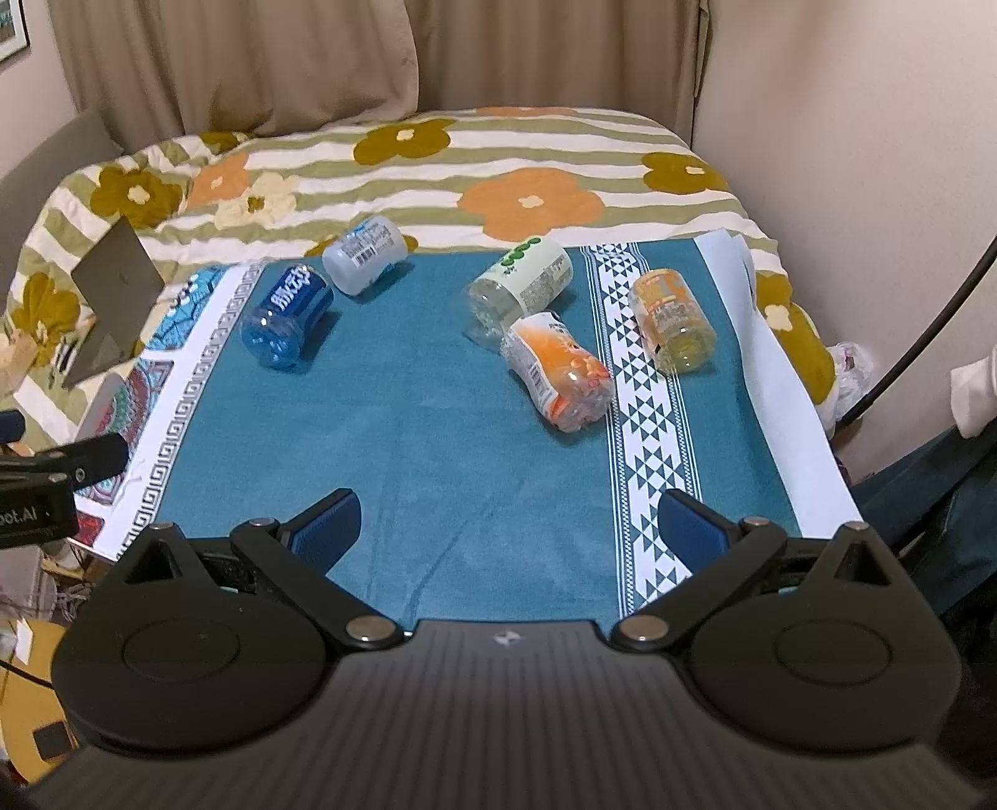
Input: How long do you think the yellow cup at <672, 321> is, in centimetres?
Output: The longest measurement of the yellow cup at <672, 321> is around 9.8 centimetres.
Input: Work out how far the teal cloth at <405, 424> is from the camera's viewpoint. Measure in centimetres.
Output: The teal cloth at <405, 424> sits 37.5 centimetres from the camera.
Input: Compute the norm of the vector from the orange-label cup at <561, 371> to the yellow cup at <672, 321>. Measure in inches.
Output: Measured in 3D, the distance from the orange-label cup at <561, 371> to the yellow cup at <672, 321> is 4.4 inches.
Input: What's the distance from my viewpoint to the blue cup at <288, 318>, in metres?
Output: Seen from the camera, the blue cup at <288, 318> lies at a depth of 0.383 metres.
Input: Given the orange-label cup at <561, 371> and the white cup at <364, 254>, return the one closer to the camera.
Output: In this photo, of the orange-label cup at <561, 371> and the white cup at <364, 254>, the one closer to the camera is the orange-label cup.
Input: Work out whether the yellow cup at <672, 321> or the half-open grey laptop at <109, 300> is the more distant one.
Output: Measured from the camera, the farther of the yellow cup at <672, 321> and the half-open grey laptop at <109, 300> is the half-open grey laptop.
